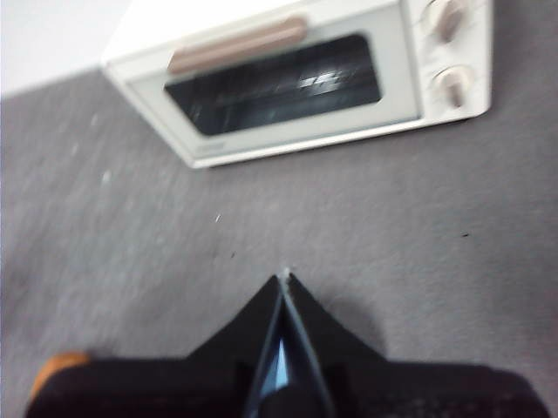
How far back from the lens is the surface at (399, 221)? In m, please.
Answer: The z-distance from the camera to the surface at (399, 221) is 0.404 m.
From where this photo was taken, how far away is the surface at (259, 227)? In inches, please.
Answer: The depth of the surface at (259, 227) is 18.1 in.
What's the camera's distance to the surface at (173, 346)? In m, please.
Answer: The surface at (173, 346) is at a depth of 0.413 m.
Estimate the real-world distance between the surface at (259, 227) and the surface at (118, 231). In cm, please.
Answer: Measured in 3D, the distance from the surface at (259, 227) to the surface at (118, 231) is 21.1 cm.
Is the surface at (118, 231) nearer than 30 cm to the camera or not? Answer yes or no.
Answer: No
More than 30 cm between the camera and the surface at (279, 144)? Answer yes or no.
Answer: Yes
